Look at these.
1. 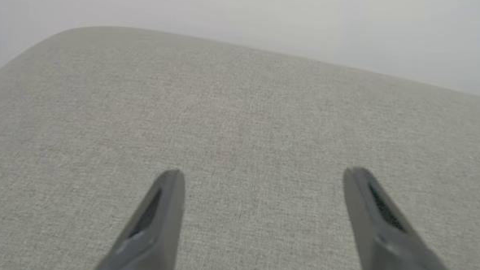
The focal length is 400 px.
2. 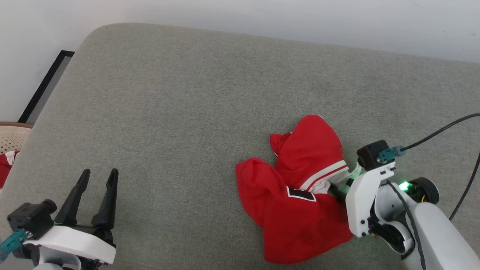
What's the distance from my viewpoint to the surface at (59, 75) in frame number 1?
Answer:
400 mm
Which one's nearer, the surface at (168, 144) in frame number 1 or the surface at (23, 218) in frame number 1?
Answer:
The surface at (23, 218) in frame number 1
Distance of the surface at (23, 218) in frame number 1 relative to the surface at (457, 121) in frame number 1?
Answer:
378 mm
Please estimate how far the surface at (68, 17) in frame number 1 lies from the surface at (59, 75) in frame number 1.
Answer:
304 mm
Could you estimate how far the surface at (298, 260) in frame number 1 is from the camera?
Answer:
242 mm
